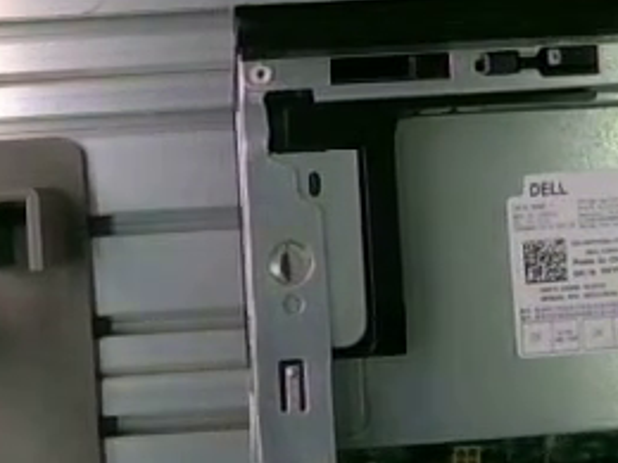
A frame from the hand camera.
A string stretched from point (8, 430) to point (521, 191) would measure 0.239 metres.
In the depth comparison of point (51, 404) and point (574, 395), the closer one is point (574, 395).
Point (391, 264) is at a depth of 0.210 metres.
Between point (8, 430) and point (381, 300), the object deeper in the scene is point (8, 430).
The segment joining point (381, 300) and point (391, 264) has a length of 0.008 metres.
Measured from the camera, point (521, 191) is 0.223 metres away.
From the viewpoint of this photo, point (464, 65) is 0.211 metres away.
